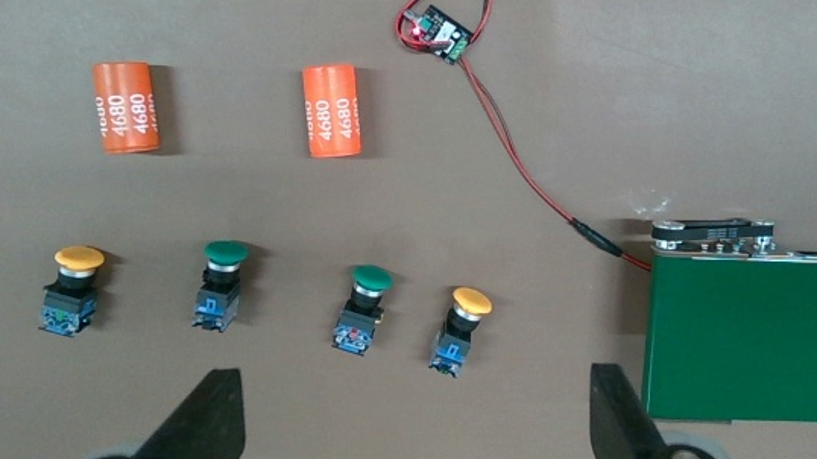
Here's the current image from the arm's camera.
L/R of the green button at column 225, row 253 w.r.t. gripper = Left
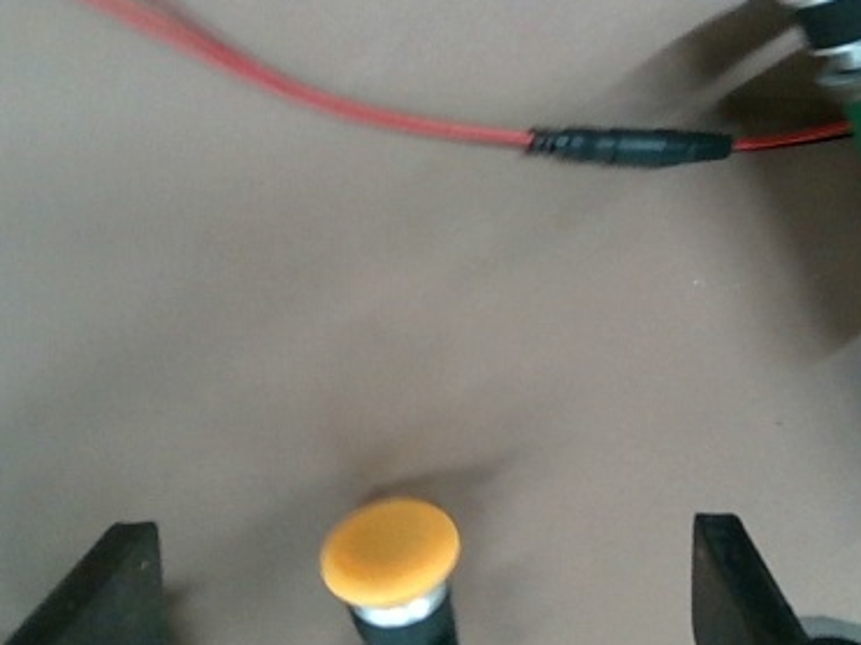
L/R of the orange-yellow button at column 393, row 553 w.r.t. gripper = Left
